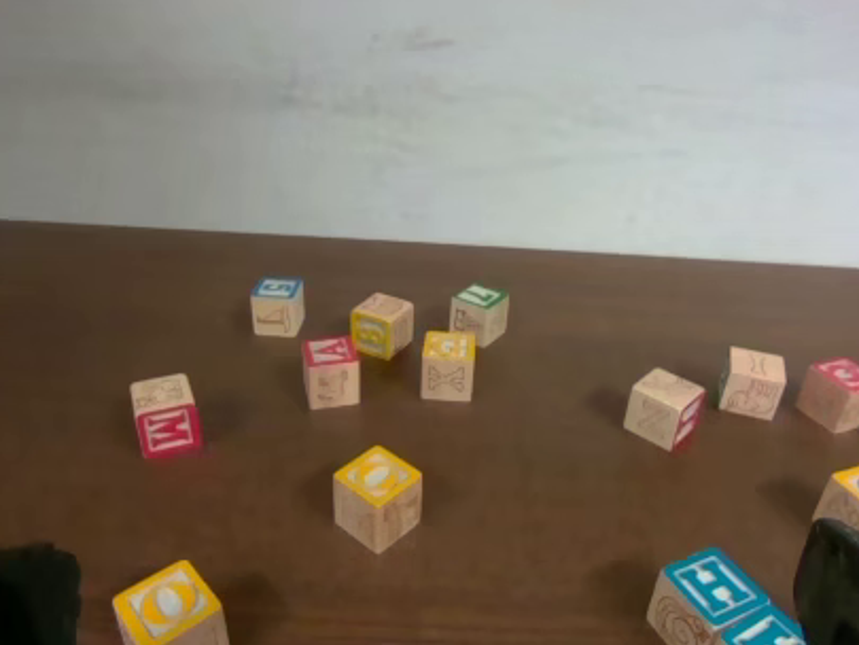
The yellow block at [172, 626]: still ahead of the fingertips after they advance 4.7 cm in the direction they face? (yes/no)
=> Yes
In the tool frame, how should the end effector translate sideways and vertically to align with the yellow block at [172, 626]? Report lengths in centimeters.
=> Left 8.8 cm, then down 13.5 cm
